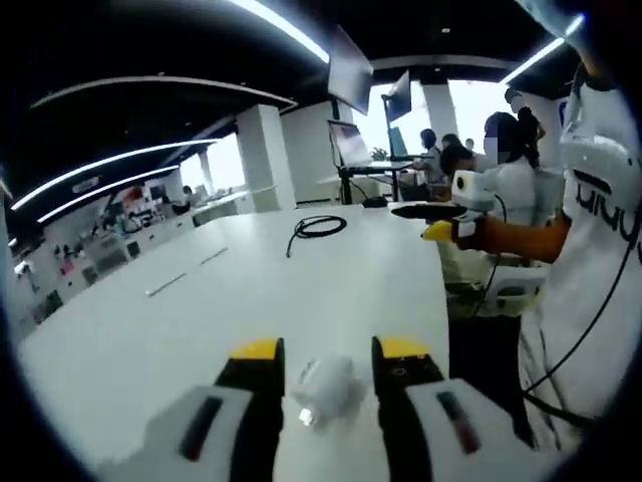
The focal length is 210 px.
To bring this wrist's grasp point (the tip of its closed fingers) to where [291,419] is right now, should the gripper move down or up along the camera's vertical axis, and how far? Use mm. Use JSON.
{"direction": "down", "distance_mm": 102}

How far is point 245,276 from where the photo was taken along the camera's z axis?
1.342 ft

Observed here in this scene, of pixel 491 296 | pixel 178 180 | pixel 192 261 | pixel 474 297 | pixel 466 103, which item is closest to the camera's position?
pixel 491 296

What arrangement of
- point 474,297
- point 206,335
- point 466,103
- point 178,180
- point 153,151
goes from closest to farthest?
point 206,335, point 474,297, point 466,103, point 153,151, point 178,180

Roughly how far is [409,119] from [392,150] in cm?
343.8

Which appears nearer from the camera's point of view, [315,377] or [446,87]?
[315,377]

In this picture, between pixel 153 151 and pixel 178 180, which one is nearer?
pixel 153 151

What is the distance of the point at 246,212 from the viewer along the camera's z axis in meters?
3.285

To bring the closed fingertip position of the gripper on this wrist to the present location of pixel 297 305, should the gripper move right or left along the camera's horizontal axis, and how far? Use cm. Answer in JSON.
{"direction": "left", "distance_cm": 3.7}

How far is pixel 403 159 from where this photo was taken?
5.009 feet

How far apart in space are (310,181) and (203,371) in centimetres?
549.5

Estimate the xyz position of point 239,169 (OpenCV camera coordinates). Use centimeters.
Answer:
(-237.5, -195.1, 528.7)

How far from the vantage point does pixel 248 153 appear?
441.9 cm

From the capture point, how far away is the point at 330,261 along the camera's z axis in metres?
0.412

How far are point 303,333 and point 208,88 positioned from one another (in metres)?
4.121

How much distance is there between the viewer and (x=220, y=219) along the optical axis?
1.208m

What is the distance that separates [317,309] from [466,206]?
29.9cm

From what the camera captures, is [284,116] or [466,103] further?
[284,116]

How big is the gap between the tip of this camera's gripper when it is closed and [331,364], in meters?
0.052

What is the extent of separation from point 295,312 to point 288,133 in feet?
18.998

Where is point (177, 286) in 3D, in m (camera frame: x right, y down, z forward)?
(-0.349, 0.111, 0.401)

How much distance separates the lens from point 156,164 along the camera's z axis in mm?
4650

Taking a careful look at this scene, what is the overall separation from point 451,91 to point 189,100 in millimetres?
5553

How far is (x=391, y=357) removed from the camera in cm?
7.9

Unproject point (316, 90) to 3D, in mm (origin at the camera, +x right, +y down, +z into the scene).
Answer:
(-203, -3564, 4153)

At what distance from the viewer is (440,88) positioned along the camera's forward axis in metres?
3.418

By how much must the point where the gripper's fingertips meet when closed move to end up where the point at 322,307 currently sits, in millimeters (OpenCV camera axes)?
(-1, 43, 156)
